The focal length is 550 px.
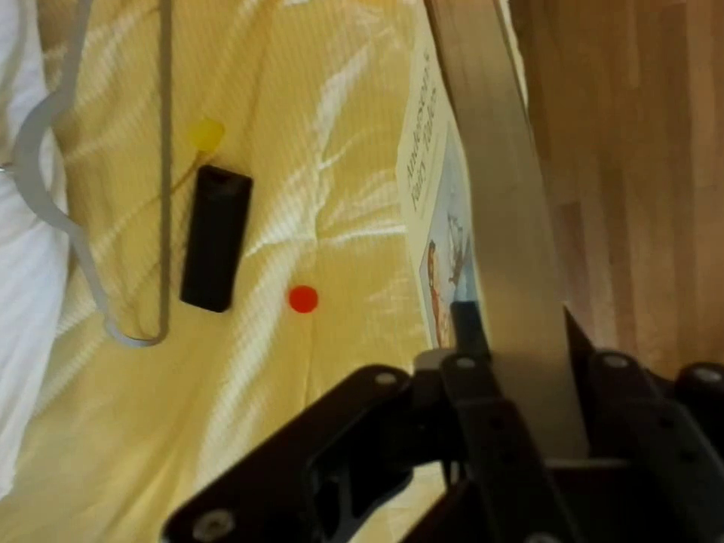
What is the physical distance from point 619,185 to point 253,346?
1171mm

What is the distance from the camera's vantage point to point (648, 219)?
57.08 inches

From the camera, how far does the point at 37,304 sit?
0.567m

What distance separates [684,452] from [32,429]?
0.808 meters

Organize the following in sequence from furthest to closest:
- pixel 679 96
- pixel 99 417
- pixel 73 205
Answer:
pixel 679 96
pixel 99 417
pixel 73 205

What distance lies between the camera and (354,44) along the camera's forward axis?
0.505 metres

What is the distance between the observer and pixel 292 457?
0.098m

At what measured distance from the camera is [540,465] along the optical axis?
0.085 metres

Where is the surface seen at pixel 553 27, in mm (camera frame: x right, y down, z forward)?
(458, -583, 1287)

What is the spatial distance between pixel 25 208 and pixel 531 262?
51.3cm

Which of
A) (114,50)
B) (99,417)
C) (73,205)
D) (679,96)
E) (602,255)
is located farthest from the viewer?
(602,255)

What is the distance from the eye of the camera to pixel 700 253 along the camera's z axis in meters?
1.482

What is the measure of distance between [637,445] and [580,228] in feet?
4.895

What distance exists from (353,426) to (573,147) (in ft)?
4.716

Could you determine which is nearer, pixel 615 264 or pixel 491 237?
pixel 491 237

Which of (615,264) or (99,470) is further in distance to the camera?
(615,264)

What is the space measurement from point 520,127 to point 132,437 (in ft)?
2.333

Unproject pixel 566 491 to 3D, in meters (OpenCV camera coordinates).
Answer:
(0.034, 0.036, 0.088)

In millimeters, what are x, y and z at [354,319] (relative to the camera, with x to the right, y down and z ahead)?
(-8, 54, 621)

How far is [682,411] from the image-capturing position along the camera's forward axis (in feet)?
0.319

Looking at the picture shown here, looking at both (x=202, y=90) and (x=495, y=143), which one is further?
(x=202, y=90)

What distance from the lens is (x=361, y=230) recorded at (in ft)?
1.923

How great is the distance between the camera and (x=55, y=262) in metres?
0.562
